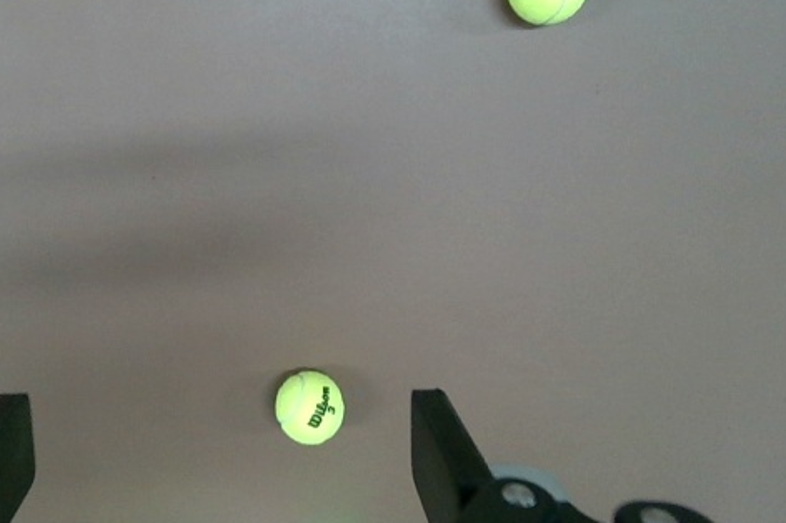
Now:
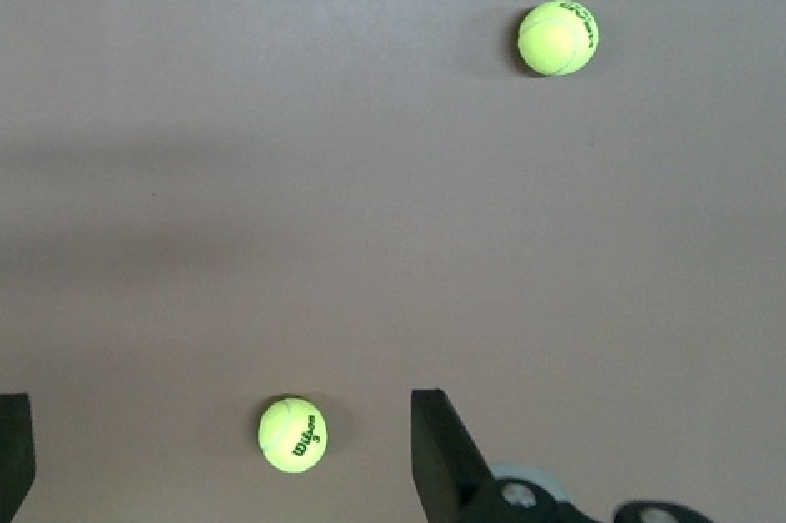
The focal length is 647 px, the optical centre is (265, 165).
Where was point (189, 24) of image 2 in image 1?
[172, 6]
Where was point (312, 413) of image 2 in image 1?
[326, 385]
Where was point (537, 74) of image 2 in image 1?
[528, 24]
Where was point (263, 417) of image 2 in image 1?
[279, 391]
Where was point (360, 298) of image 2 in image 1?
[368, 268]
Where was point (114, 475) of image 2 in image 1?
[140, 455]
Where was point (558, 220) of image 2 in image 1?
[567, 174]
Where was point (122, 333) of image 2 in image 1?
[136, 317]
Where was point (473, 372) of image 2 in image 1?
[490, 335]
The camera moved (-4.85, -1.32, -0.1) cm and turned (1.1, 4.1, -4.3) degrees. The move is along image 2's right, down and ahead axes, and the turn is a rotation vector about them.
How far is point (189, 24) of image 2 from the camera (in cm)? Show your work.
Same point in image 1: (172, 6)
Lens distortion: small
Corrected for the turn = (172, 6) rotated by (-1.1, -4.1, 4.3) degrees = (137, 9)
Disparity in x = 137 - 189 = -52 px
Pixels from centre = 137 - 265 = -128 px
Depth = (focal length · move right - pixels from centre · move ahead) / disparity = (647 · (-4.85) - (-128) · (-0.1)) / (-52) = (-3137.95 - 12.8) / (-52) = -3150.75 / (-52) = 60.6 cm
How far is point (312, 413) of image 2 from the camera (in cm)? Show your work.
Same point in image 1: (326, 385)
Lens distortion: small
Corrected for the turn = (326, 385) rotated by (-1.1, -4.1, 4.3) degrees = (263, 400)
Disparity in x = 263 - 312 = -49 px
Pixels from centre = 263 - 265 = -2 px
Depth = (focal length · move right - pixels from centre · move ahead) / disparity = (647 · (-4.85) - (-2) · (-0.1)) / (-49) = (-3137.95 - 0.2) / (-49) = -3138.15 / (-49) = 64.0 cm
